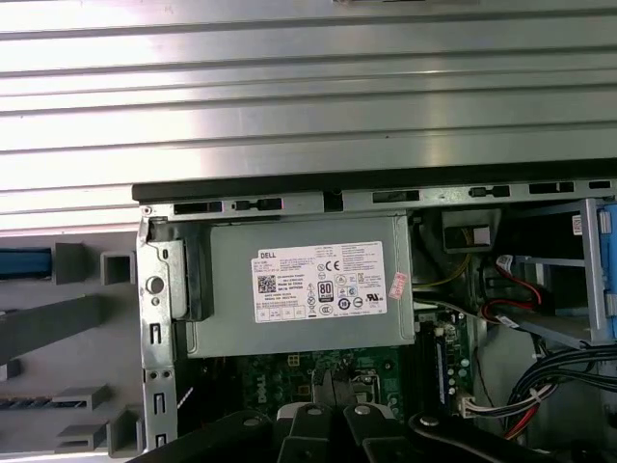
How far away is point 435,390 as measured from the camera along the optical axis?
0.348m

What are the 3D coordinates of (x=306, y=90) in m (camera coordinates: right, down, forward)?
(-0.003, -0.148, 0.387)

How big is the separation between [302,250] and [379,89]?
242mm

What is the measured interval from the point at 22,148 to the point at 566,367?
1.768 feet

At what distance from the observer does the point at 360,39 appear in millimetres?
389

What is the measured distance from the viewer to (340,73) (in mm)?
388

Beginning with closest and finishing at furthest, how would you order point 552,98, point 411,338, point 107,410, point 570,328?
point 411,338 < point 570,328 < point 107,410 < point 552,98

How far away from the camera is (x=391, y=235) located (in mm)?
224

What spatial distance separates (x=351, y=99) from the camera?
0.388m

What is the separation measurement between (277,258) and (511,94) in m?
0.326

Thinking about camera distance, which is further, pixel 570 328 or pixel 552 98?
pixel 552 98

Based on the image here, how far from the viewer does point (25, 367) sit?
36.5 centimetres

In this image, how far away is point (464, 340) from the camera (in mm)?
365

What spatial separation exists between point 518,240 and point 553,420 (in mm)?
209

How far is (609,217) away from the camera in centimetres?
22.0

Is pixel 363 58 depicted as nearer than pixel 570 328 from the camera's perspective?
No

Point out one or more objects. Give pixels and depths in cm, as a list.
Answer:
- grey metal box (308, 290): 22.2 cm

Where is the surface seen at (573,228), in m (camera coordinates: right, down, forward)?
(0.169, -0.005, 0.241)
